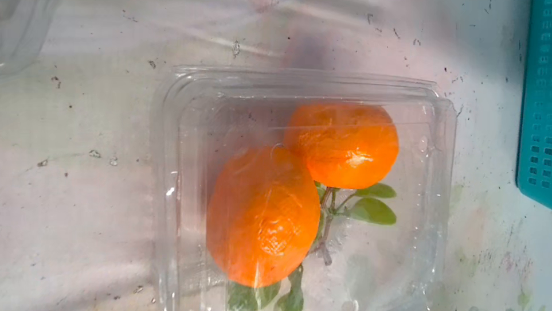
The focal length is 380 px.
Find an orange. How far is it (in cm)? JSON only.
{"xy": [343, 139], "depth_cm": 20.1}
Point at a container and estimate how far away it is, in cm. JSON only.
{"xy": [224, 112], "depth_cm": 21.5}
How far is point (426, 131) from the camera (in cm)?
32.5
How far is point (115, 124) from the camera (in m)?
0.184
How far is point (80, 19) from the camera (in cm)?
17.1
